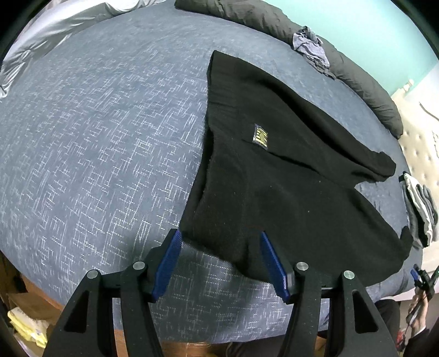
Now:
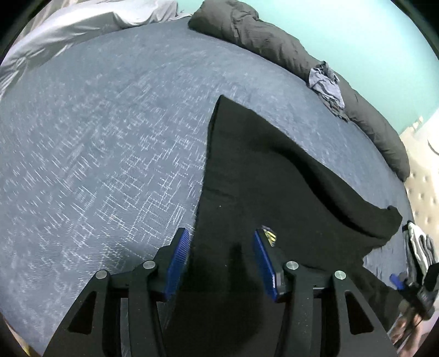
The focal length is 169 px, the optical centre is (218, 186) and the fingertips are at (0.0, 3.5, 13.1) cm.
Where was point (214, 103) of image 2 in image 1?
[209, 58]
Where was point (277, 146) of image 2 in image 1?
[263, 79]
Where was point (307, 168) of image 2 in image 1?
[292, 101]
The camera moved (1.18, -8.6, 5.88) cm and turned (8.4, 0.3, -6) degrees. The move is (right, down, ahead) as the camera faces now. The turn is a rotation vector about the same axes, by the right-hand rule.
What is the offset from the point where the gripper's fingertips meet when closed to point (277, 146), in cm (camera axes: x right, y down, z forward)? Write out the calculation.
Same point in image 1: (263, 79)
Lens distortion: too large to triangulate
Depth by eye ~ 20.9 cm
Right of the camera ~ 7.7 cm
Down from the camera ~ -5.3 cm
From the fingertips = (right, down, depth) - fingertips = (7.7, -5.3, 20.9) - (0.0, 3.5, 13.1) = (7.7, -8.8, 7.8) cm
Between the fingers? no
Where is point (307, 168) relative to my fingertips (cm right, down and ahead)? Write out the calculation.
Same point in image 1: (292, 101)
Lens distortion: too large to triangulate
Depth by eye ~ 21.6 cm
Right of the camera ~ 12.5 cm
Down from the camera ~ -2.6 cm
From the fingertips = (right, down, depth) - fingertips = (12.5, -2.6, 21.6) - (0.0, 3.5, 13.1) = (12.5, -6.1, 8.5) cm
Between the fingers? no
